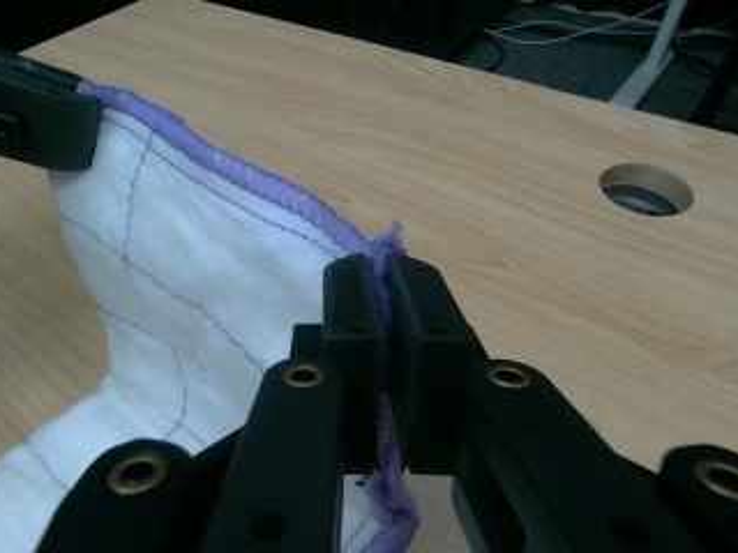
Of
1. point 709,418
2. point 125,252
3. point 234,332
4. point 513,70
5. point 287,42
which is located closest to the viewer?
point 234,332

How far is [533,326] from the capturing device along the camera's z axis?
243 mm

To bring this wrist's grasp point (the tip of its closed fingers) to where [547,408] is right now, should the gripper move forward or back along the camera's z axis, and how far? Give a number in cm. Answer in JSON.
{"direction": "back", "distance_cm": 4.6}

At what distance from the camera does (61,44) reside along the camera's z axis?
1.564 ft

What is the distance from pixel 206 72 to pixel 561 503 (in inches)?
17.88

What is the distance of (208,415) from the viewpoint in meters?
0.19

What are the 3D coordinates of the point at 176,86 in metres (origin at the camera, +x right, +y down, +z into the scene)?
(-0.163, -0.161, 0.411)

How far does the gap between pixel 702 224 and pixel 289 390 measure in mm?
296

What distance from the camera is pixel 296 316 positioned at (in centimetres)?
9.9

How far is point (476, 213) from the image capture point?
0.971 ft

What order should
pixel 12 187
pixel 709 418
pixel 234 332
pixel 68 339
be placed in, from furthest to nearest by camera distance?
1. pixel 12 187
2. pixel 68 339
3. pixel 709 418
4. pixel 234 332

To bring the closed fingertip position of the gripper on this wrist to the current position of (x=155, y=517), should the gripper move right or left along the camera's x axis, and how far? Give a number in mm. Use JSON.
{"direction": "left", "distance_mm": 20}

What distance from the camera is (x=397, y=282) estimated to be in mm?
92

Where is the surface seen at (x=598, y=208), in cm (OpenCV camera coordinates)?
(13.0, -3.9, 29.7)

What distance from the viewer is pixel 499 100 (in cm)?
38.0

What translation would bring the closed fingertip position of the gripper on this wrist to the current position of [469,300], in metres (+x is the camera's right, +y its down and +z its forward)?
(0.050, 0.006, 0.140)

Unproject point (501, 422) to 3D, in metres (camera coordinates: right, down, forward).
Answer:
(0.016, 0.018, 0.064)

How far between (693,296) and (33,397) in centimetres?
31.5

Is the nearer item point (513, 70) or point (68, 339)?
point (68, 339)

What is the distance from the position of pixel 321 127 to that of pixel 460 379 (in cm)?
31.4

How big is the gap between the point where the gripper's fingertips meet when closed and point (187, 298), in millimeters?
44

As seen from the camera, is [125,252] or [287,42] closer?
[125,252]

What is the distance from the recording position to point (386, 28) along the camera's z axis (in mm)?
1495

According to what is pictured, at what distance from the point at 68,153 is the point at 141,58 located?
38.4 centimetres

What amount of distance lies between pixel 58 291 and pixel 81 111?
16.4 cm

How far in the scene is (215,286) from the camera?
11.0cm

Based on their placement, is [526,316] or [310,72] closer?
[526,316]
